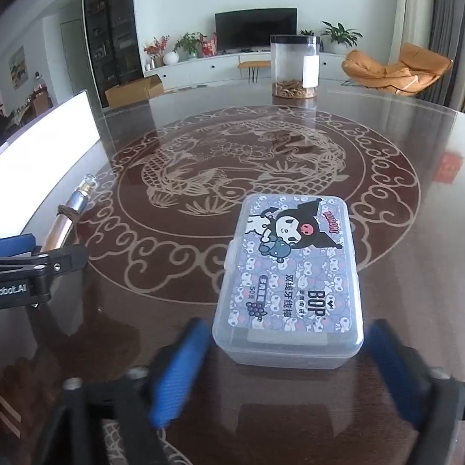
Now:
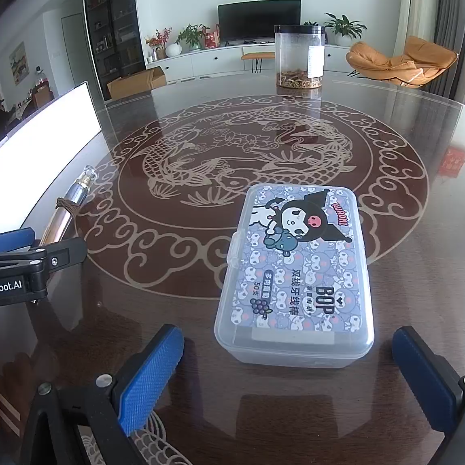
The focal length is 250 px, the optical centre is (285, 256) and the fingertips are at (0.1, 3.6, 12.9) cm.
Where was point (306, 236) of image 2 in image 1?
[298, 243]
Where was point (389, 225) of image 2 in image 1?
[380, 232]
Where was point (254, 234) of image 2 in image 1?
[250, 242]
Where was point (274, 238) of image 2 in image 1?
[269, 246]
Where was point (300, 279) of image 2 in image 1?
[293, 283]
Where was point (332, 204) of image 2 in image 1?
[324, 213]
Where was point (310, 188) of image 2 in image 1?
[303, 197]
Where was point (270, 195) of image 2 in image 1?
[265, 204]
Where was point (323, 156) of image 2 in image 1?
[316, 166]
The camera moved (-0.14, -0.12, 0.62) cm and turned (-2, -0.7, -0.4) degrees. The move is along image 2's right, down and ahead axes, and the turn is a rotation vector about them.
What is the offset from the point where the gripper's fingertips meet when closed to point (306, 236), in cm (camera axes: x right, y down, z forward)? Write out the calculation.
Same point in image 1: (298, 243)
Lens distortion: small
Without the rotation = (298, 243) rotated by (2, 0.7, 0.4) degrees = (301, 234)
Parallax in x = 301 - 306 = -5 px, too small to triangulate
Depth: about 11.1 cm
Right of the camera = (x - centre x) * depth / focal length = (306 - 285) * 11.1 / 250 = 0.9 cm
Down from the camera = (y - centre y) * depth / focal length = (236 - 256) * 11.1 / 250 = -0.9 cm
From the fingertips = (right, down, depth) - fingertips = (0.9, -0.9, 11.1) - (0.1, 3.6, 12.9) = (0.8, -4.5, -1.8) cm
Would the fingertips close on that exact spot? no
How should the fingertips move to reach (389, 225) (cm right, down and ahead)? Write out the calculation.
Same point in image 1: (380, 232)
Lens distortion: small
Without the rotation = (380, 232) rotated by (2, 0.7, 0.4) degrees = (384, 224)
Parallax in x = 384 - 389 = -5 px, too small to triangulate
Depth: about 16.1 cm
Right of the camera: about 7.2 cm
Down from the camera: about -2.1 cm
From the fingertips = (right, down, depth) - fingertips = (7.2, -2.1, 16.1) - (0.1, 3.6, 12.9) = (7.1, -5.7, 3.2) cm
Would the fingertips close on that exact spot? no
